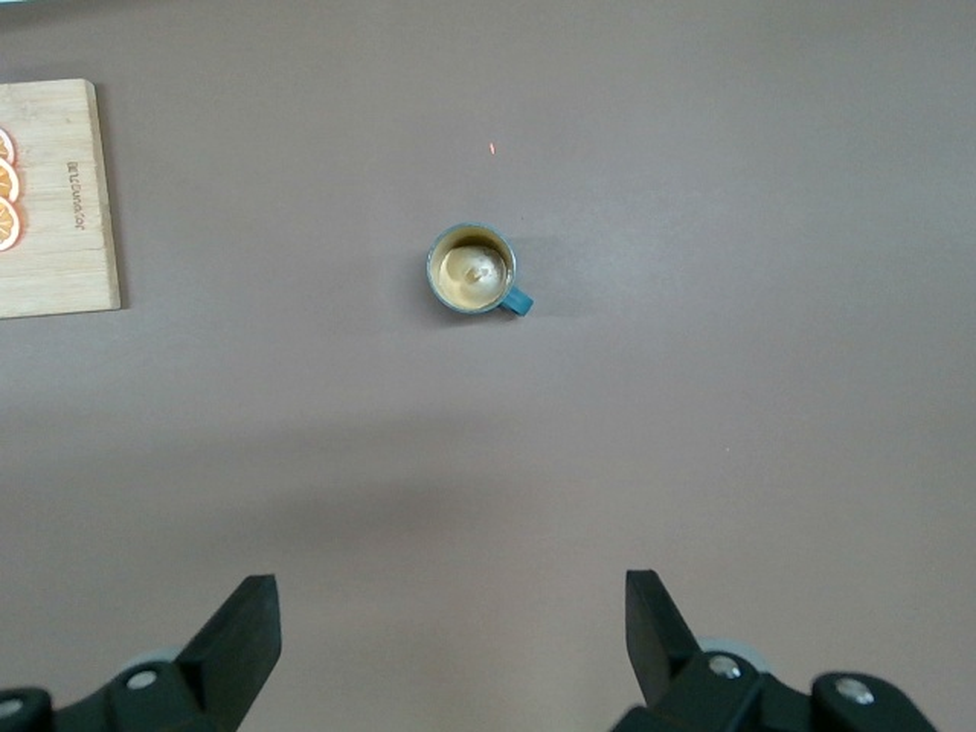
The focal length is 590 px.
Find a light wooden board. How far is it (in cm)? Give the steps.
Pixel: (58, 270)
Endpoints: (41, 83), (60, 313)
Apparent size = √((60 − 41)² + (313 − 83)²) = 231 px
Real size ≈ 24.1 cm
Depth = focal length × real size ÷ apparent size = 590 × 24.1 ÷ 231 = 61.6 cm
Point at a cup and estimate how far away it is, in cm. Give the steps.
Pixel: (468, 260)
Endpoints: (479, 313), (481, 225)
Apparent size = √((481 − 479)² + (313 − 225)²) = 88 px
Real size ≈ 9.0 cm
Depth = focal length × real size ÷ apparent size = 590 × 9.0 ÷ 88 = 60.3 cm
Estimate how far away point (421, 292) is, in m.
0.636
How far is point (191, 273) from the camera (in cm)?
63.8
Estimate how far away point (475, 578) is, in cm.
64.8
